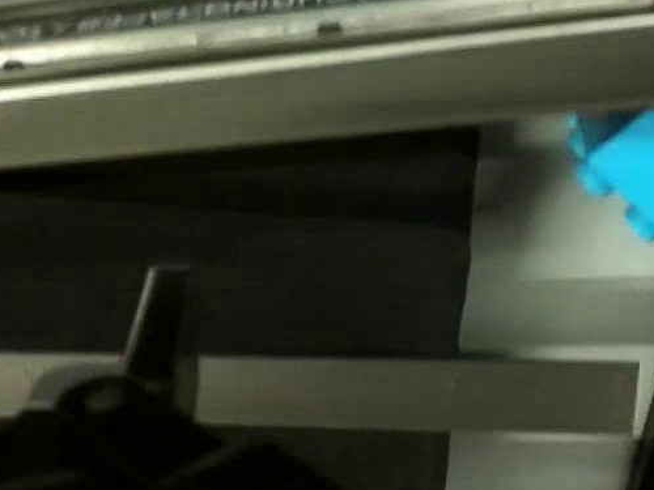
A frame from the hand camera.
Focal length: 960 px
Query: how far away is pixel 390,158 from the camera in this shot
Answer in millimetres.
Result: 248 mm.
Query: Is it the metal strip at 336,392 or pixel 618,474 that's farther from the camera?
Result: Pixel 618,474 is farther.
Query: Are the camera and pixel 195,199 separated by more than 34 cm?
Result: no
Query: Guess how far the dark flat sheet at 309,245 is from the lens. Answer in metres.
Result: Maybe 0.266 m.
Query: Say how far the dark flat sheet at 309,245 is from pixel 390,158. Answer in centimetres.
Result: It's about 3.5 cm.
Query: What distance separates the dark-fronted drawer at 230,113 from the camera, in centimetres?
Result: 18.5 cm, roughly.
